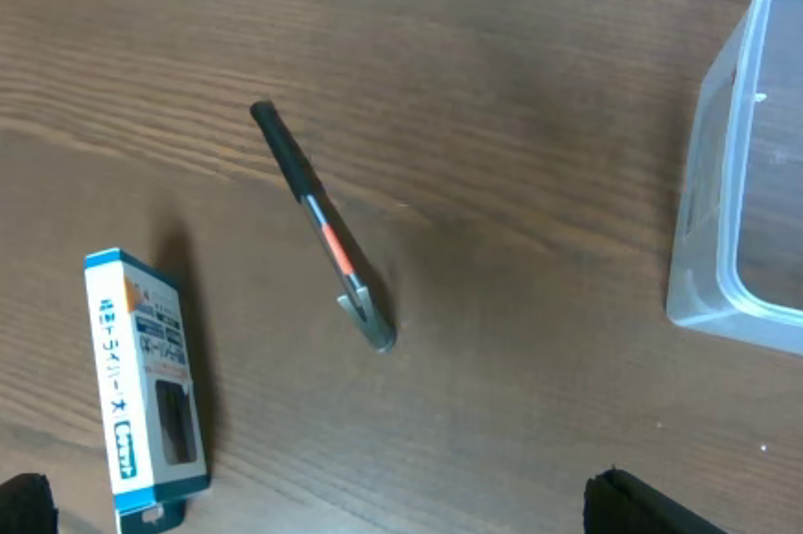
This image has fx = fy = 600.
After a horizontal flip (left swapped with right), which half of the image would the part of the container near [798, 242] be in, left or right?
left
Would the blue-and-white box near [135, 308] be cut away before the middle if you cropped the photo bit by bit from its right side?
no
